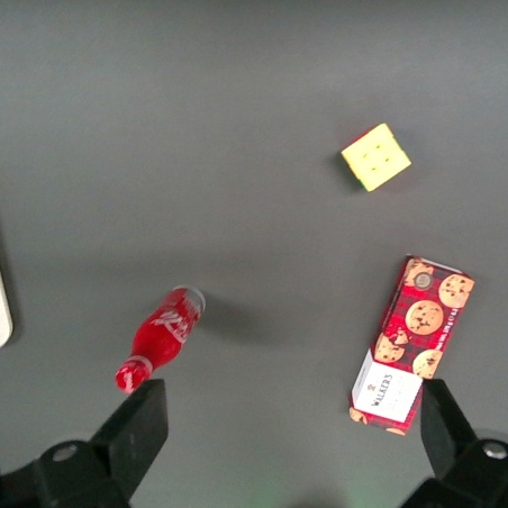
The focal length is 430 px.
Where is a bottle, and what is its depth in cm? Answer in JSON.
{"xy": [160, 338], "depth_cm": 46.1}
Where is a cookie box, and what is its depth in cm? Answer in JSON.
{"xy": [425, 308], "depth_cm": 55.3}
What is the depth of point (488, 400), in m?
0.633
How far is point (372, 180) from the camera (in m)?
0.495
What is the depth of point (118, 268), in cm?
57.2
